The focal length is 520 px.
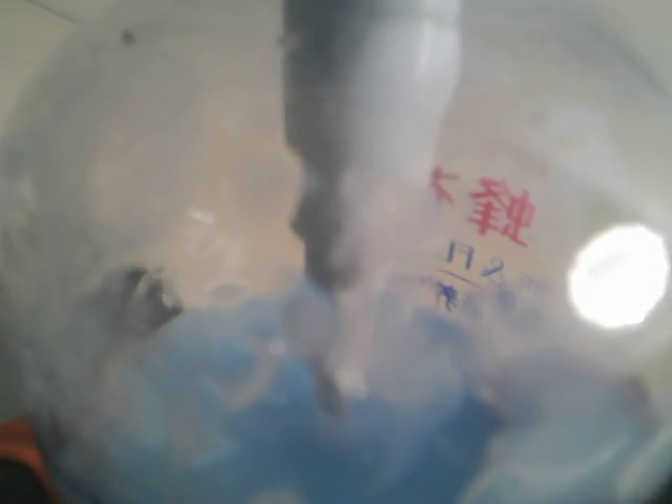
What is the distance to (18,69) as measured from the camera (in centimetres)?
40.5

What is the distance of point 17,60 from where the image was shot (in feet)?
1.36

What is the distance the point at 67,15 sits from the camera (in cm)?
48.0

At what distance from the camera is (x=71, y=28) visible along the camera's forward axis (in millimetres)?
475

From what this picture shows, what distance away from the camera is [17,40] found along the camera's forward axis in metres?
0.44
